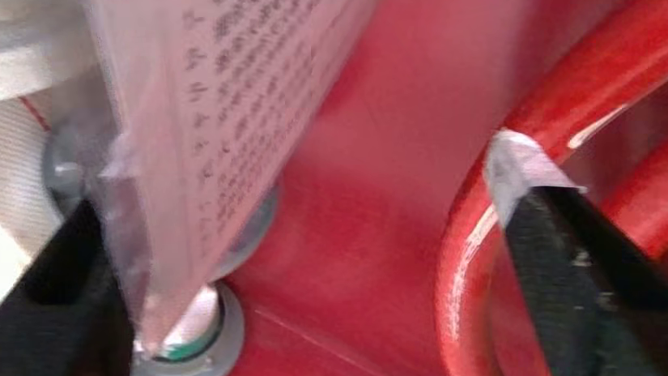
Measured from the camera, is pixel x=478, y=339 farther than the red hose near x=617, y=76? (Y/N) Y.
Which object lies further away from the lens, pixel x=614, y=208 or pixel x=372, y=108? Pixel x=372, y=108.
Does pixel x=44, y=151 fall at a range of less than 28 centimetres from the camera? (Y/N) Y.
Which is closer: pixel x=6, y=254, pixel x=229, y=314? Pixel x=6, y=254.
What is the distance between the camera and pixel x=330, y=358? About 44.7 centimetres.
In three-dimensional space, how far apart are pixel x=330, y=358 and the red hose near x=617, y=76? About 37.3 centimetres.
